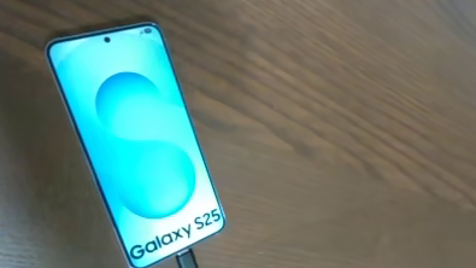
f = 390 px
object width the phone	6.8 centimetres
the phone span	14.4 centimetres
camera range to the phone	23.5 centimetres
